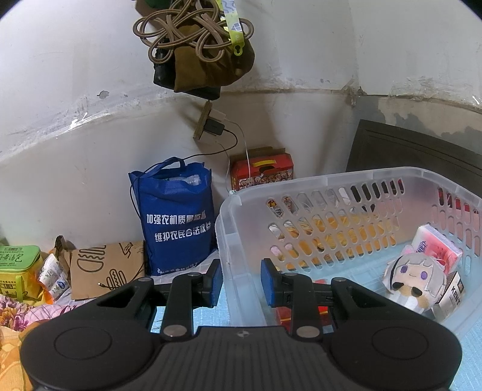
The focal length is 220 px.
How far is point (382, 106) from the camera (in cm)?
87.5
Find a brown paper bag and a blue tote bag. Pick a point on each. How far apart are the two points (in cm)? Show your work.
Brown paper bag: pixel (105, 271), depth ≈ 67.2 cm
Blue tote bag: pixel (178, 217), depth ≈ 66.8 cm
Gap in the image plane ≈ 34.6 cm
Depth gap = 67.2 − 66.8 = 0.4 cm
Straight-line distance = √(gap in the image plane² + depth gap²) = √(34.6² + 0.4²) = 34.6 cm
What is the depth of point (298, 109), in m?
0.87
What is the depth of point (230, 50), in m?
0.44
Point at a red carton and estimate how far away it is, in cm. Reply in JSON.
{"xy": [262, 171], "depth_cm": 86.1}
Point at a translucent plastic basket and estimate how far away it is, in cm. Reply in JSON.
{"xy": [328, 186], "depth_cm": 22.1}
